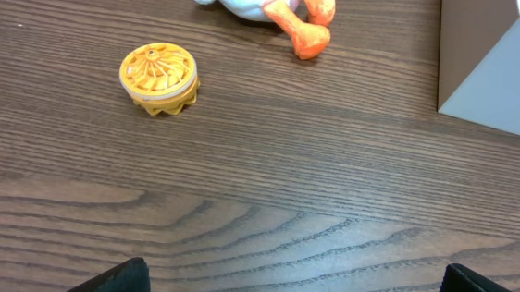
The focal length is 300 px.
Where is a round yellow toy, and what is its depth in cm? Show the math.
Position in the image: (159, 79)
Edges: (141, 46), (182, 108)
Size in pixels = √((182 - 141)² + (108 - 46)²) = 74 px
True size ≈ 5.0 cm
Depth = focal length × true size / size in pixels = 300 × 5.0 / 74 = 20.3 cm
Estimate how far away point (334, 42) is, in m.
0.274
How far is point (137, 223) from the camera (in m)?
0.183
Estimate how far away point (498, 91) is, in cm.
21.6
